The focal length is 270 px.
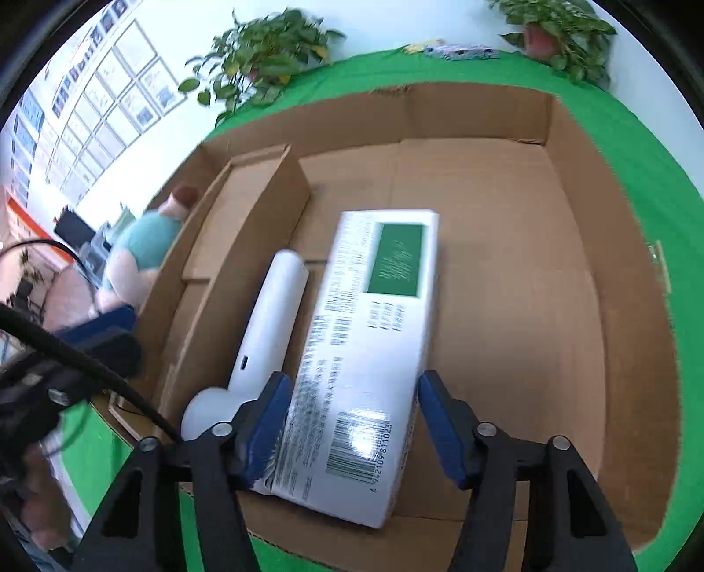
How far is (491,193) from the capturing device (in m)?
0.196

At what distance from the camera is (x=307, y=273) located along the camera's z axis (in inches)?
7.92

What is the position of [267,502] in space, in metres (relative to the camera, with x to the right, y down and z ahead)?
(-0.049, 0.114, 0.120)

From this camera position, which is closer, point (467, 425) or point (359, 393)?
point (467, 425)

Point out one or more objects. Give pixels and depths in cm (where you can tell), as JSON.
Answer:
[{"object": "dryer", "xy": [269, 325], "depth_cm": 16.2}, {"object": "white box", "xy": [374, 335], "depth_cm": 13.2}, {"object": "carton", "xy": [571, 185]}]

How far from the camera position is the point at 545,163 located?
19.2 cm

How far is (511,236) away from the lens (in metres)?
0.174

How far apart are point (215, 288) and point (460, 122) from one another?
0.279 meters

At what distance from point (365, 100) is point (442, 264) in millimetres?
195

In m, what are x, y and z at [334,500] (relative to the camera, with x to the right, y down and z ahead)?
(-0.009, 0.091, 0.103)

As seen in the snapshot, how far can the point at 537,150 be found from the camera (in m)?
0.202

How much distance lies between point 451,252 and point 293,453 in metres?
0.164

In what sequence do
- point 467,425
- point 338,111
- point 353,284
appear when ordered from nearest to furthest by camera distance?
point 467,425 < point 353,284 < point 338,111

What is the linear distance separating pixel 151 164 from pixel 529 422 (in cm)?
206.1

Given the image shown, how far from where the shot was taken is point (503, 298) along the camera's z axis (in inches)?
6.19

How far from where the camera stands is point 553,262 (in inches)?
6.07

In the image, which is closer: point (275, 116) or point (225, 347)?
point (225, 347)

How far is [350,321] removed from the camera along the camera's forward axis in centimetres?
13.8
